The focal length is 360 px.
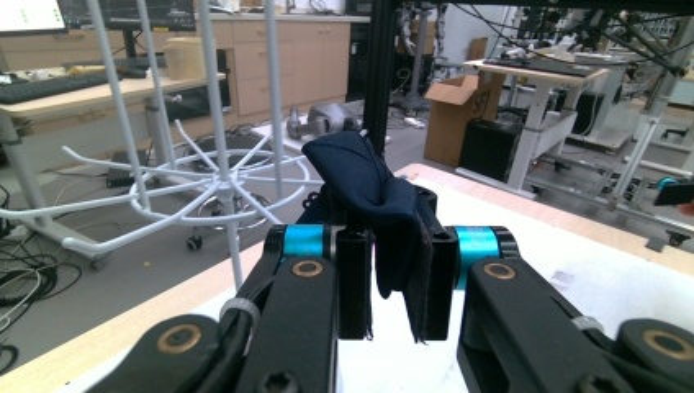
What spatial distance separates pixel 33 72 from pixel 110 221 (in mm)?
665

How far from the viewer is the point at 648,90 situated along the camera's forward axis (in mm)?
1748

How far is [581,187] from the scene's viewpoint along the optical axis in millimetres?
2201

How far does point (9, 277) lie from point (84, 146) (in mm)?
585

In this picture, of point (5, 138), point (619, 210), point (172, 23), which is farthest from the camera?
point (619, 210)

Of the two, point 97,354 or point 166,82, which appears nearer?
point 97,354

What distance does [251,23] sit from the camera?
261.7 cm

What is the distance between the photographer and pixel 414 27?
3.526 m

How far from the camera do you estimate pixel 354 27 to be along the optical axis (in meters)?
3.432

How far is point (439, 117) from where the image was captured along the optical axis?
89.96 inches

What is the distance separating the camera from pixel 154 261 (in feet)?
4.614

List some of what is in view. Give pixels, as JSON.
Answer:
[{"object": "dark bow tie", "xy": [377, 197]}]

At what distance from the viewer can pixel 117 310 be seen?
3.884 feet

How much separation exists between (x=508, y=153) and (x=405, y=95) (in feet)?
5.760

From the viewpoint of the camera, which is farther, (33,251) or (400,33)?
(400,33)

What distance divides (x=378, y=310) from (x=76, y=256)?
1.507 metres

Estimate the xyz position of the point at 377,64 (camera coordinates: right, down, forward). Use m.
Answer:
(0.117, -0.513, 1.384)

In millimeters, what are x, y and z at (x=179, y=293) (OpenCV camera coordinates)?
(-202, 117, 425)
